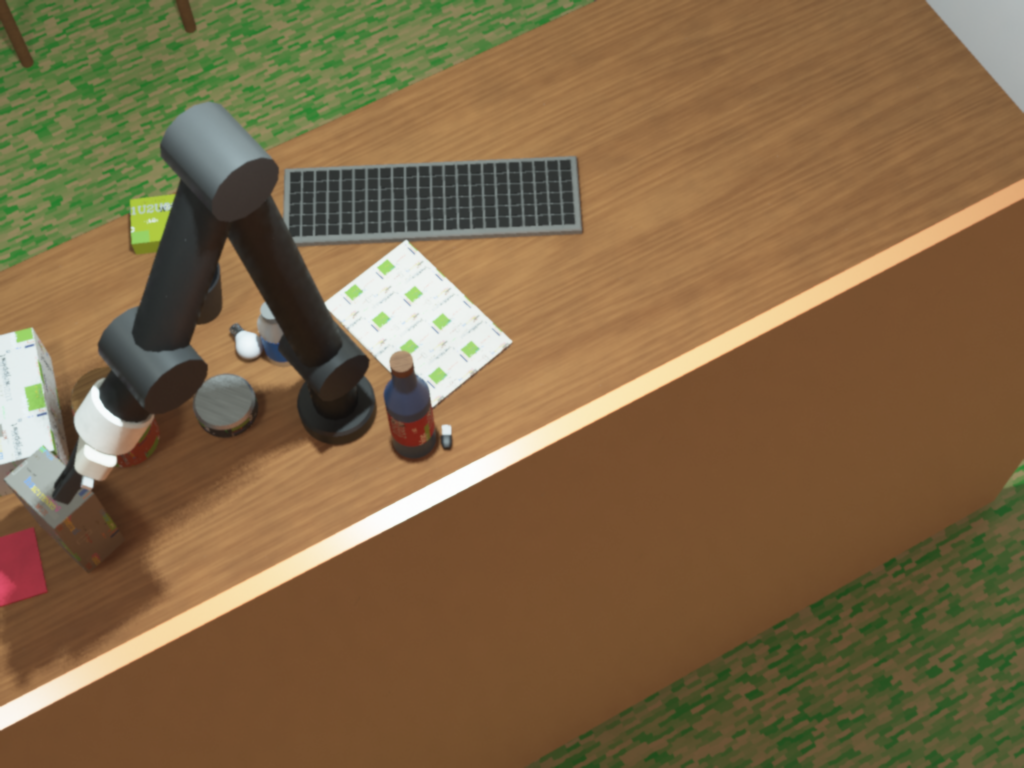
est. distance the bulb at (246, 342) to the keyboard at (432, 201):
1.1 feet.
camera distance difference the keyboard at (432, 201) vs the box at (61, 521):
1.2 feet.
direct distance the spot at pixel (143, 398)–the box at (61, 521):
1.2 feet.
the bulb at (246, 342) distance from viewpoint:
7.0 feet.
distance camera to the spot at pixel (698, 652):
9.2 feet.
viewer distance to the book at (418, 321):
7.1 feet.
range the book at (418, 321) to the spot at pixel (194, 163):
2.4 feet.
the spot at pixel (390, 282) observed depth:
7.2 feet.
